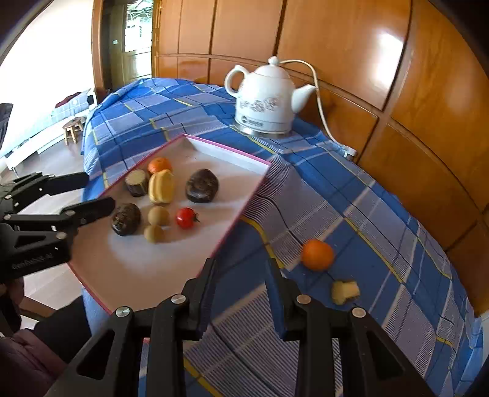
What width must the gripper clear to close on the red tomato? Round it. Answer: 1 inch
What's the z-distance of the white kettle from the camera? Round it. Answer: 14 inches
